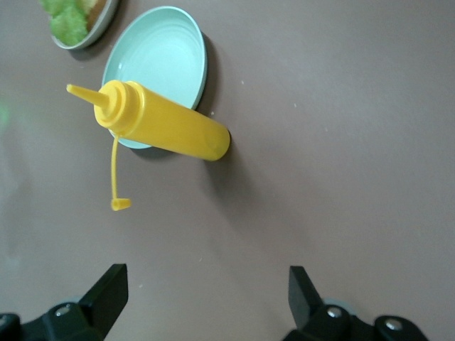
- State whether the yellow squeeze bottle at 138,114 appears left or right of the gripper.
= left
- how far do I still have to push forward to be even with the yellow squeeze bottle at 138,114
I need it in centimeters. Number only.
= 6.0
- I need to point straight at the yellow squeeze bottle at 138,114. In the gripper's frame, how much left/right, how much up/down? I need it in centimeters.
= 5.9 to the left, 9.8 up
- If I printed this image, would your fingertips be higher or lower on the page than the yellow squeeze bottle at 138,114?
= lower
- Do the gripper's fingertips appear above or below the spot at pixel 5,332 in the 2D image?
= above
